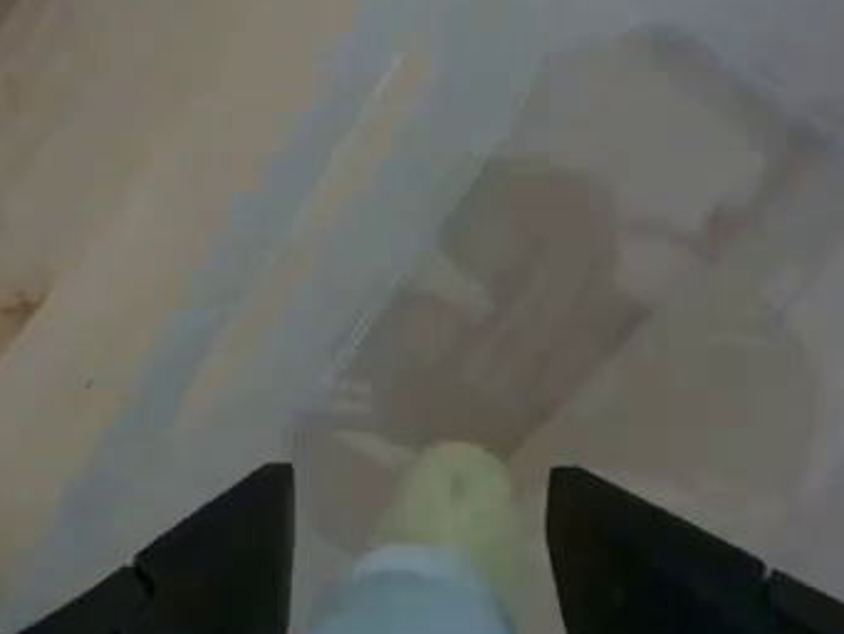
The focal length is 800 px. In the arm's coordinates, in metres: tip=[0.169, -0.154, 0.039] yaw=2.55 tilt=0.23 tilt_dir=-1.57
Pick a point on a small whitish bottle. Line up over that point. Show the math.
Small whitish bottle: at (422, 595)
Spot straight below the gripper: (432, 507)
Gap right in the picture ≈ -0.001 m
Gap up in the picture ≈ -0.004 m
Picture right, in the arm's axes = (cos(yaw), sin(yaw)) = (cos(2.55), sin(2.55)) = (-0.830, 0.558)
Picture up, in the arm's axes = (-sin(yaw), cos(yaw)) = (-0.558, -0.830)
Move = gap right × picture right + gap up × picture up = -0.001 × (-0.830, 0.558) + (-0.004) × (-0.558, -0.830) = (0.003, 0.003) m
Goal = tip + move = (0.169, -0.154) + (0.003, 0.003) = (0.172, -0.151) m
Length of the move = √(0.003² + 0.003²) = 0.004 m
Already lined up (within 0.02 m)? 0.004 < 0.02, so yes
